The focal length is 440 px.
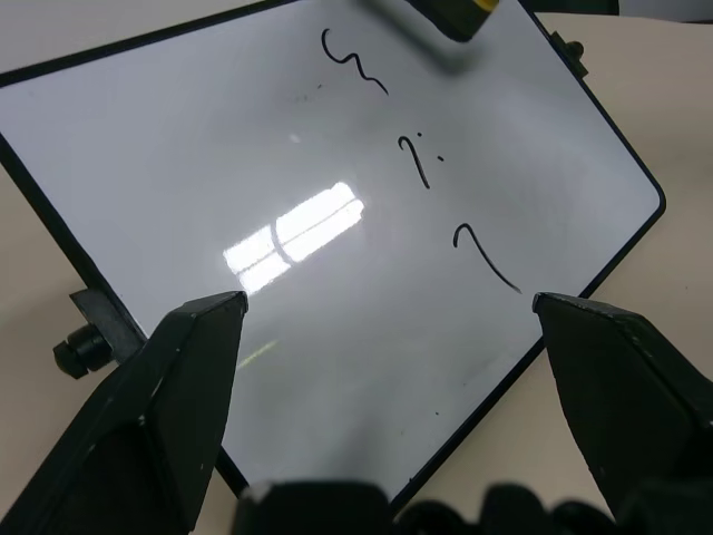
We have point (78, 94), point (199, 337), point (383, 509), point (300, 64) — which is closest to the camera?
point (383, 509)

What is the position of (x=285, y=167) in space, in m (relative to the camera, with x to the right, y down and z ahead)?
(-0.031, -0.046, 0.193)

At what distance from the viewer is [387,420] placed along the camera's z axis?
0.174m

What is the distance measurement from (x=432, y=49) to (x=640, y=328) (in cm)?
21.2

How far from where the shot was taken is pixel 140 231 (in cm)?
15.4

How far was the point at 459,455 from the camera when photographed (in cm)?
17.9

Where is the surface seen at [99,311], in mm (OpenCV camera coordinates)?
(-79, 12, 136)

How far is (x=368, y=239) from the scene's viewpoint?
19.7cm

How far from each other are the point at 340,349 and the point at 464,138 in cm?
13.3

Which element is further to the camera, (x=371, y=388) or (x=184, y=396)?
(x=371, y=388)

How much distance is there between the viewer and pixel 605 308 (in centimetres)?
8.5

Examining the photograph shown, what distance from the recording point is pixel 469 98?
0.793ft

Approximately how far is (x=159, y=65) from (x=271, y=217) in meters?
0.079

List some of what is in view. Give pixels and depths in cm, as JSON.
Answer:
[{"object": "drawings", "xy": [416, 159], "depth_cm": 21.9}, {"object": "black side knob", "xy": [84, 348], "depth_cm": 13.0}]

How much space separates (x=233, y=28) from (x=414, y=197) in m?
0.117

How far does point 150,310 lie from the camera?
0.147 m

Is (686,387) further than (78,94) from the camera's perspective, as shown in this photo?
No

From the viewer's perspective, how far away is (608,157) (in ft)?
0.916
